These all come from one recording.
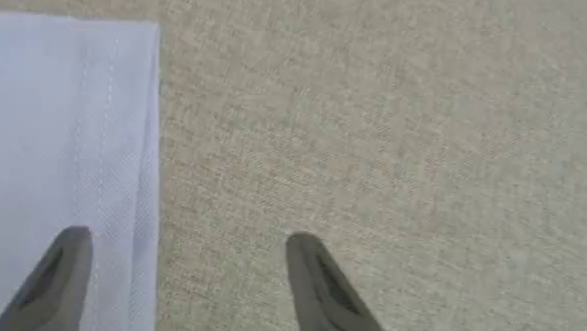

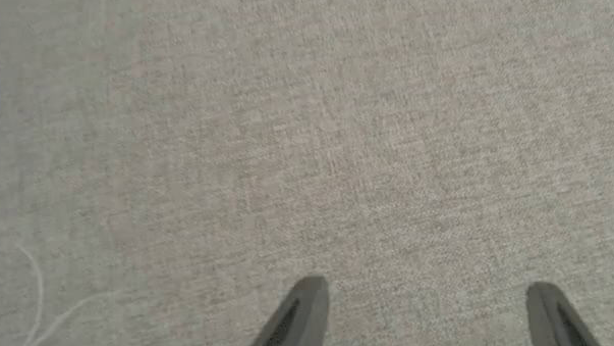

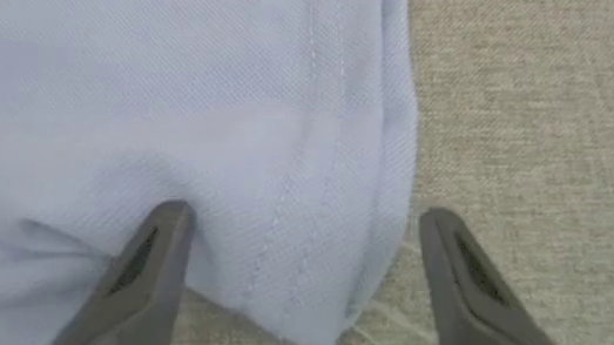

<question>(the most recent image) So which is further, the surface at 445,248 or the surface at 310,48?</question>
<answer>the surface at 310,48</answer>
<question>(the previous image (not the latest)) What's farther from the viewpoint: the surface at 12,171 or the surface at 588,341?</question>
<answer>the surface at 12,171</answer>
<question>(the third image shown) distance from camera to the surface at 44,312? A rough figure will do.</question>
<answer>115 mm</answer>
